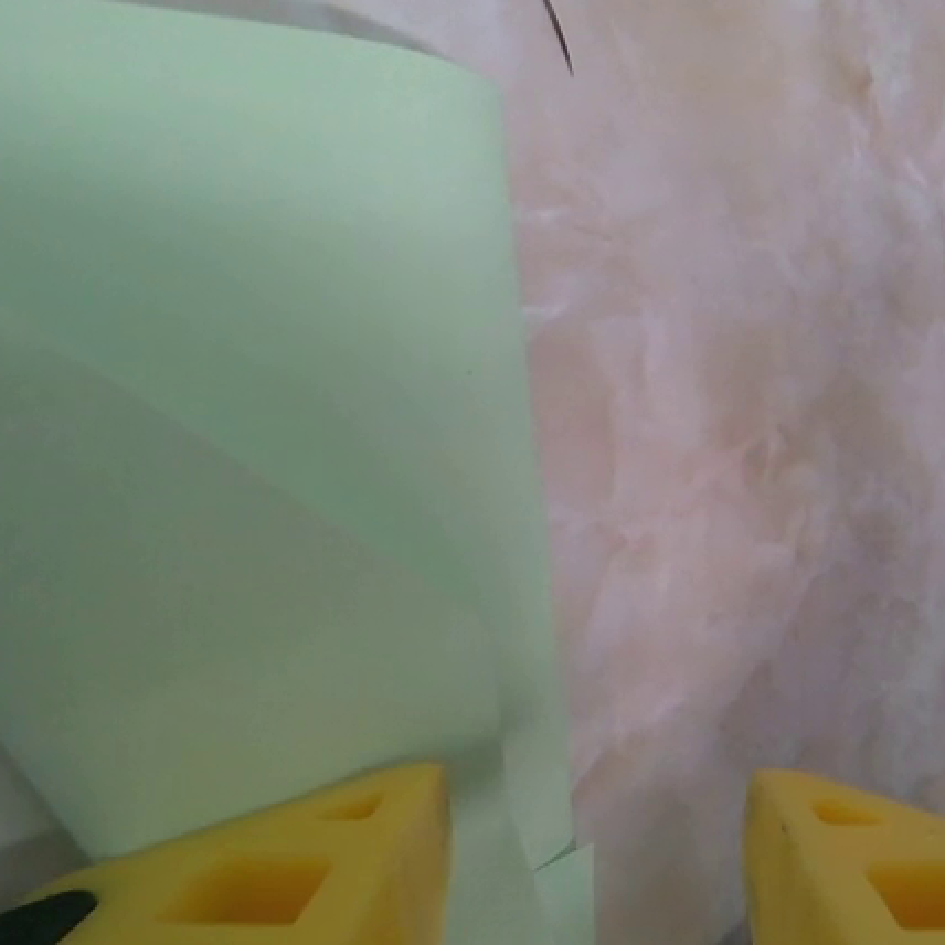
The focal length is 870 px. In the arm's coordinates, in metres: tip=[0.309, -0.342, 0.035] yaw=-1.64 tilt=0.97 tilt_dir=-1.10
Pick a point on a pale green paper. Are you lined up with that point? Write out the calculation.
Pale green paper: at (248, 219)
Going straight down, the gripper lands at: (480, 773)
Gap right in the image ≈ -0.029 m
Gap up in the image ≈ 0.060 m
Image right, in the arm's axes = (cos(yaw), sin(yaw)) = (cos(-1.64), sin(-1.64)) = (-0.069, -0.998)
Image up, in the arm's axes = (-sin(yaw), cos(yaw)) = (0.998, -0.069)
Move = gap right · image right + gap up · image up = -0.029 · (-0.069, -0.998) + 0.060 · (0.998, -0.069) = (0.062, 0.025) m
Goal = tip + move = (0.309, -0.342) + (0.062, 0.025) = (0.371, -0.317) m
Distance to move = √(0.062² + 0.025²) = 0.067 m
Lined up (within 0.02 m)? 0.067 ≥ 0.02, so no
